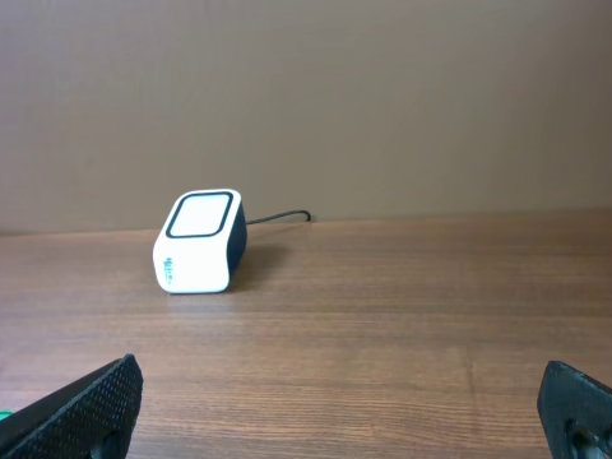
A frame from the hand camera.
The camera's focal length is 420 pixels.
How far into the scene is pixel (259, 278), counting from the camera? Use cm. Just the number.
51.0
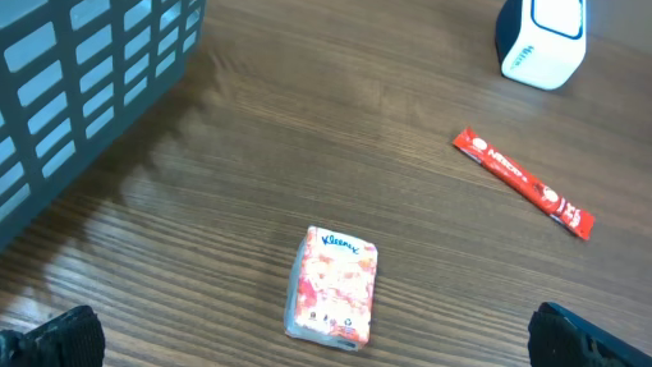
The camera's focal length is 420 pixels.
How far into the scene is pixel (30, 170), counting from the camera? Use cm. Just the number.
22.4
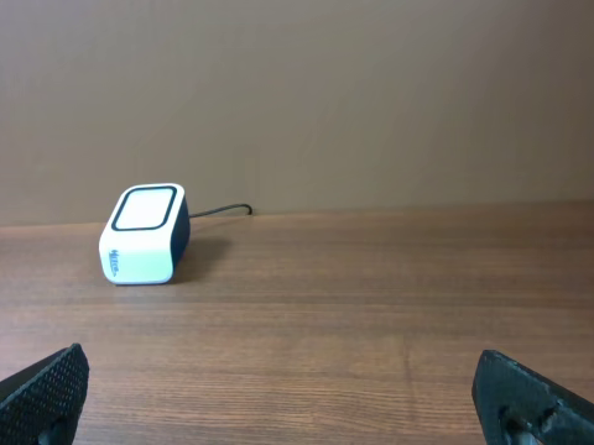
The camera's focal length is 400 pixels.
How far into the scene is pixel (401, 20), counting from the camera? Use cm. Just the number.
51.4
